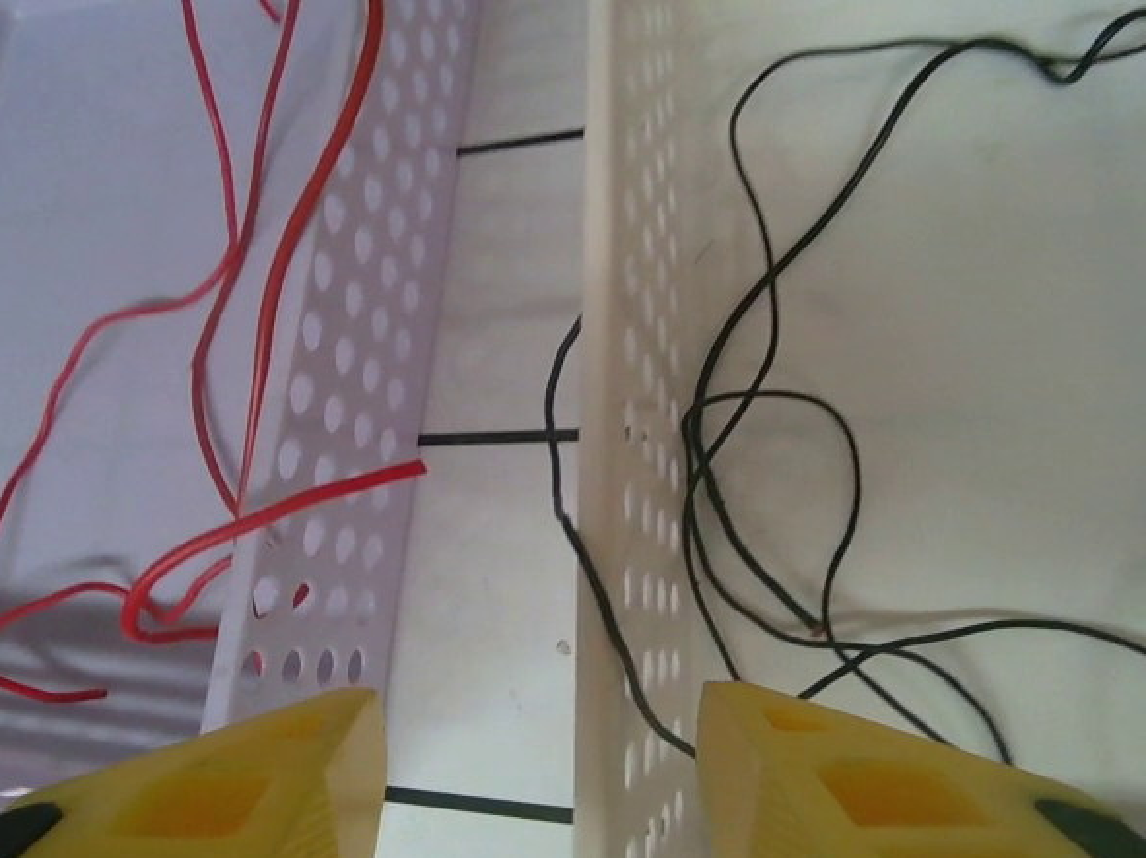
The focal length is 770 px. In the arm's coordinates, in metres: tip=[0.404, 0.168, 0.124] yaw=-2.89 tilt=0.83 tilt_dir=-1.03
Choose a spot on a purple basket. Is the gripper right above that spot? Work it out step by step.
Purple basket: pixel (340, 455)
Going straight down, the gripper lands at: (595, 720)
Offset right in the picture ≈ -0.063 m
Offset up in the picture ≈ 0.059 m
Picture right, in the arm's axes = (cos(yaw), sin(yaw)) = (cos(-2.89), sin(-2.89)) = (-0.969, -0.249)
Picture up, in the arm's axes = (-sin(yaw), cos(yaw)) = (0.249, -0.969)
Move = offset right · picture right + offset up · picture up = -0.063 · (-0.969, -0.249) + 0.059 · (0.249, -0.969) = (0.076, -0.041) m
Goal = tip + move = (0.404, 0.168) + (0.076, -0.041) = (0.480, 0.127) m
Length of the move = √(0.076² + (-0.041)²) = 0.086 m
Lined up (within 0.02 m)? 0.086 ≥ 0.02, so no
